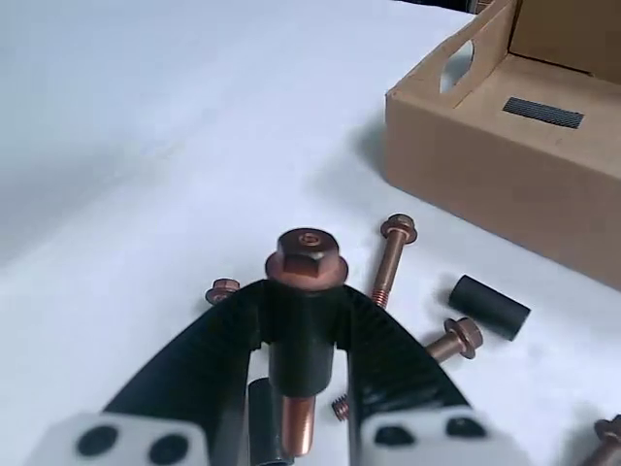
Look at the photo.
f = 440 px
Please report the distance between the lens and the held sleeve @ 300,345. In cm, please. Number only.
11.8
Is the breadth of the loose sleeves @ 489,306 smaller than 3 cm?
Yep.
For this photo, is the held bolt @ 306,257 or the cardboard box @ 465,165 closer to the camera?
held bolt
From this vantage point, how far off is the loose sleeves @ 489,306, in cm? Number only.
20.5
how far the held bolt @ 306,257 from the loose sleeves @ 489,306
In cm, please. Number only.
12.9
